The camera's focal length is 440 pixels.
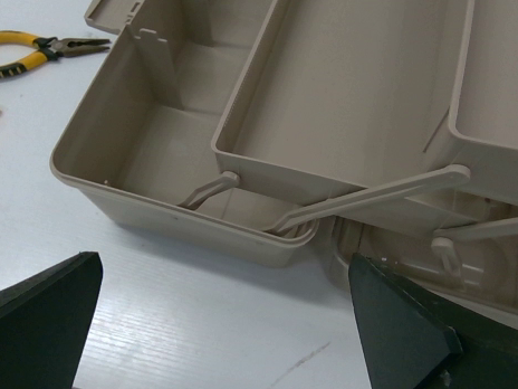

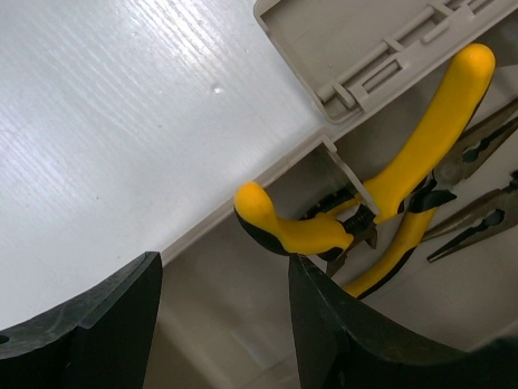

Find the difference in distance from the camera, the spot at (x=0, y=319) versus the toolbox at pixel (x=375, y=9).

approx. 124 mm

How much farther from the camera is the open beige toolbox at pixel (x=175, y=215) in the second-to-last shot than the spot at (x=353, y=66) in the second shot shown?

163 mm

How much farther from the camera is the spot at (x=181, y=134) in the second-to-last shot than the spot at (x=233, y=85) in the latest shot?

213 mm

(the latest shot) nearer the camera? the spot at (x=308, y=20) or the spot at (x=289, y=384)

the spot at (x=308, y=20)

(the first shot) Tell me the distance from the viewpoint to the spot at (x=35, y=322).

approx. 102 mm

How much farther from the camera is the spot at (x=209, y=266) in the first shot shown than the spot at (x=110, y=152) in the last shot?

143 mm

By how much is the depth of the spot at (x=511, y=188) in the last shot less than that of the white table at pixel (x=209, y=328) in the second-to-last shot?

117 mm

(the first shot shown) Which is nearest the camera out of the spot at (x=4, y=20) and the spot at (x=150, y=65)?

the spot at (x=150, y=65)

